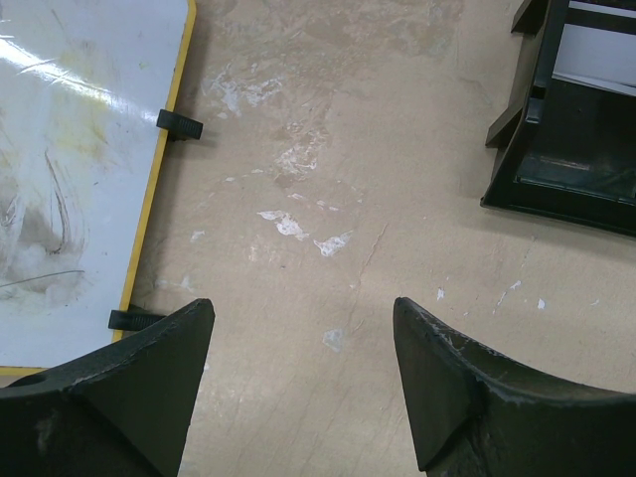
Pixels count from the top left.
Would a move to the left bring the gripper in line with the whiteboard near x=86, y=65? Yes.
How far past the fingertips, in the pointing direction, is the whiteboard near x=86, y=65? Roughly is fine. 19 centimeters.
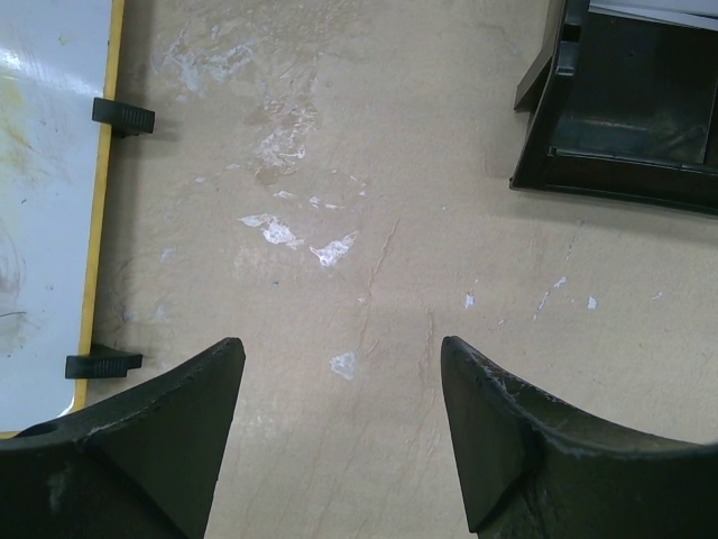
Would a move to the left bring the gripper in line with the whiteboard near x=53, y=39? Yes.
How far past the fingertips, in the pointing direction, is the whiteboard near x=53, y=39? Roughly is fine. 18 centimeters.
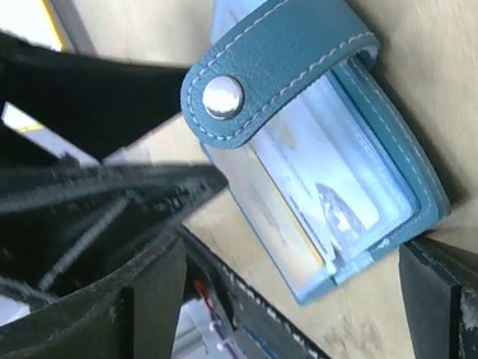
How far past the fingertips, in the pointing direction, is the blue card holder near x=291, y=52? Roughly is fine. 1 centimeter.
